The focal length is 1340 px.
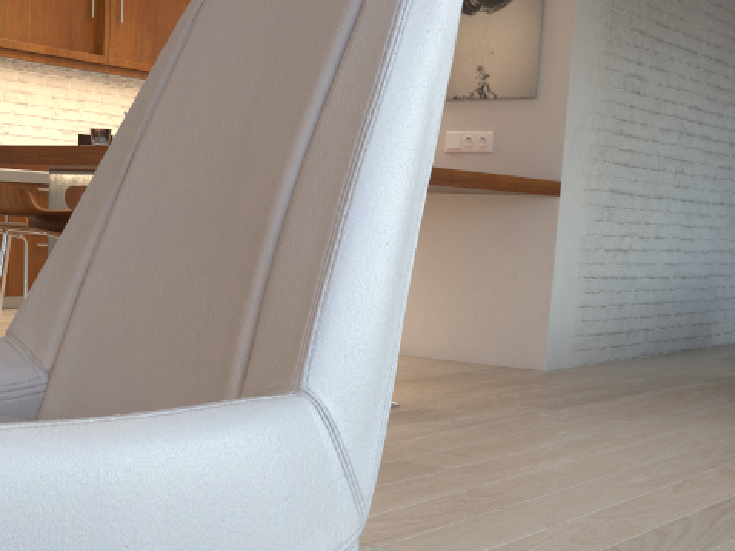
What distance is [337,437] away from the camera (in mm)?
1337

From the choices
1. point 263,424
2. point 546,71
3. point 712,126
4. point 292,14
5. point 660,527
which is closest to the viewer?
point 263,424

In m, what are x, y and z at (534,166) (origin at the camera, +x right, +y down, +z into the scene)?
(0.80, -0.51, 6.77)

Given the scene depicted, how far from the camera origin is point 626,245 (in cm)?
745

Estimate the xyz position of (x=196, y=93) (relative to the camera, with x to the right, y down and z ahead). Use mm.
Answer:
(-217, -227, 1714)

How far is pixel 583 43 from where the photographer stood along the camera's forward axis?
6.77 m

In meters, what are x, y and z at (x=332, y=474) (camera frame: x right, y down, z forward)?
(-0.03, 0.20, 1.32)

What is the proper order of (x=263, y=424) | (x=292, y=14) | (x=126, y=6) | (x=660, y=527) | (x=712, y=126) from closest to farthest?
(x=263, y=424), (x=292, y=14), (x=660, y=527), (x=712, y=126), (x=126, y=6)

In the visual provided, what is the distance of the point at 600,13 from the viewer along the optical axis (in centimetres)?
690

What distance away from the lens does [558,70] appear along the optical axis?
6.71m

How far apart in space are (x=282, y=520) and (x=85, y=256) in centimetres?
66

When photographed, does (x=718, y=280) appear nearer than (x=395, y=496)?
No

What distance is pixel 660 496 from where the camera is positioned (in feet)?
11.9

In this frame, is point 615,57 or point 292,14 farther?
point 615,57

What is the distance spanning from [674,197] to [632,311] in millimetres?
783

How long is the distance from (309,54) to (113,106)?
9109 mm

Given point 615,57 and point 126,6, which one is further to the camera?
point 126,6

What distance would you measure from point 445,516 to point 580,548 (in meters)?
0.37

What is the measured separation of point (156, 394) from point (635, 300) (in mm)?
6306

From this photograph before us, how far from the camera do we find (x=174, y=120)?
5.65ft

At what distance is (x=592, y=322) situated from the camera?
23.5 feet

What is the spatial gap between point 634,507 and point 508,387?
250 centimetres

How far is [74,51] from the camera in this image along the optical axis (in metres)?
9.40
